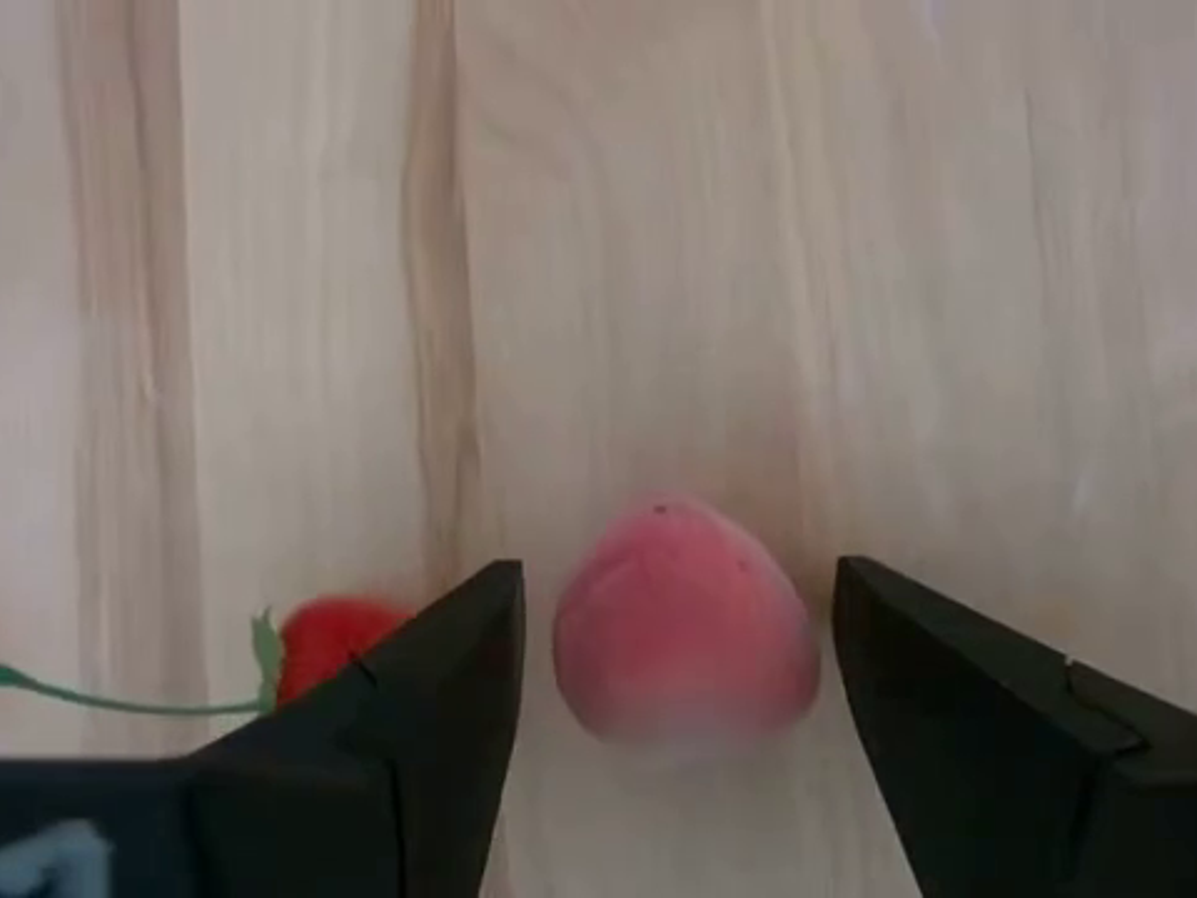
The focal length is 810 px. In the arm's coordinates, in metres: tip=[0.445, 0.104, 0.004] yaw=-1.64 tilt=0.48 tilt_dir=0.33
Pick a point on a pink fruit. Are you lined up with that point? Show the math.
Pink fruit: pixel (687, 622)
Where the gripper would land: (678, 590)
Error right in the image ≈ 0.002 m
Error up in the image ≈ -0.003 m
Image right, in the arm's axes = (cos(yaw), sin(yaw)) = (cos(-1.64), sin(-1.64)) = (-0.069, -0.998)
Image up, in the arm's axes = (-sin(yaw), cos(yaw)) = (0.998, -0.069)
Move = error right × image right + error up × image up = 0.002 × (-0.069, -0.998) + (-0.003) × (0.998, -0.069) = (-0.003, -0.002) m
New position = tip + move = (0.445, 0.104) + (-0.003, -0.002) = (0.442, 0.102) m
Distance to move = √((-0.003)² + (-0.002)²) = 0.004 m
Lined up (within 0.02 m)? 0.004 < 0.02, so yes
